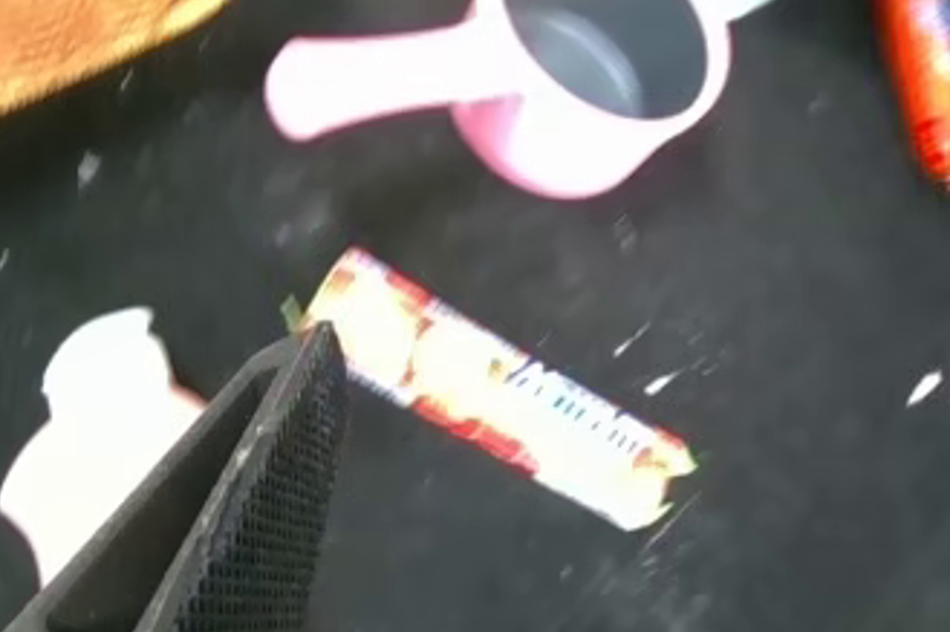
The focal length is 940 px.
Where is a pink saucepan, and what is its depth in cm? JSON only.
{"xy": [604, 85], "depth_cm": 35.9}
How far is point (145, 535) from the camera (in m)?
0.085
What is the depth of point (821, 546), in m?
0.347
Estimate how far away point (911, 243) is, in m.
0.420
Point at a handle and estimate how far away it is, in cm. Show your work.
Location: (339, 82)
Endpoints: (377, 38), (395, 114)
Apparent size = sqrt((395 - 377)**2 + (114 - 38)**2) = 78 px
Actual size ~ 2.2 cm
Depth = focal length * actual size / apparent size = 940 * 2.2 / 78 = 26.5 cm
